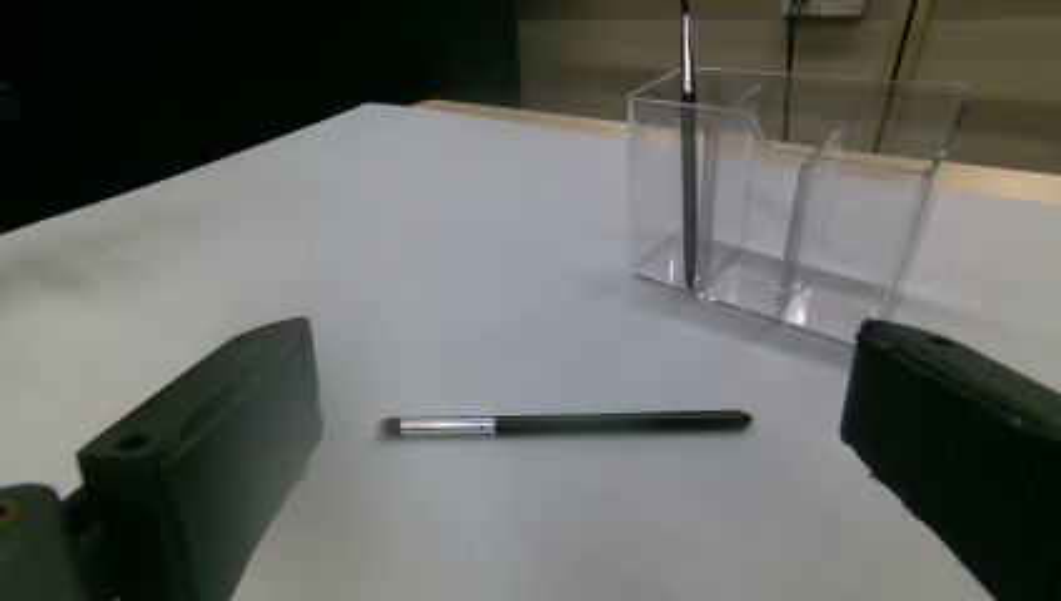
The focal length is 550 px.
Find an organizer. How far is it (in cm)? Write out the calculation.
Location: (837, 196)
Edge pixels: (630, 196), (928, 214)
Span in the image = sqrt((928 - 630)^2 + (214 - 196)^2) = 299 px
Real span: about 12.7 cm
Depth = focal length * real span / span in the image = 550 * 12.7 / 299 = 23.4 cm
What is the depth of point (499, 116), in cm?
66.2
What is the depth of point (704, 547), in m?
0.18
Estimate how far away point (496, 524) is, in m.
0.19
